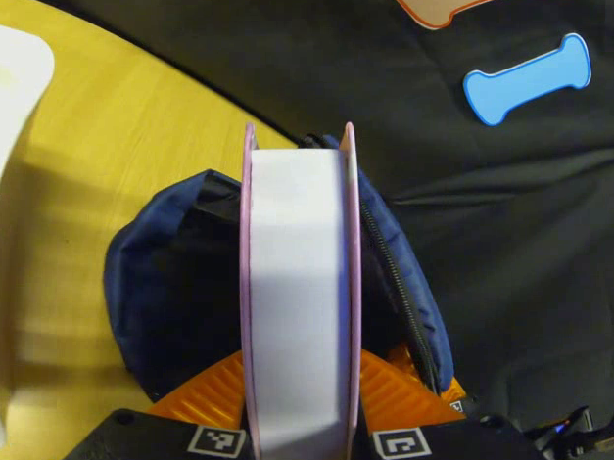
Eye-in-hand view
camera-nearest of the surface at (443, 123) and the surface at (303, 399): The surface at (303, 399)
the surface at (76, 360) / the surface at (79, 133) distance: 0.28 metres
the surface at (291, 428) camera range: 0.09 metres
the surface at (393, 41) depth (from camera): 0.35 metres
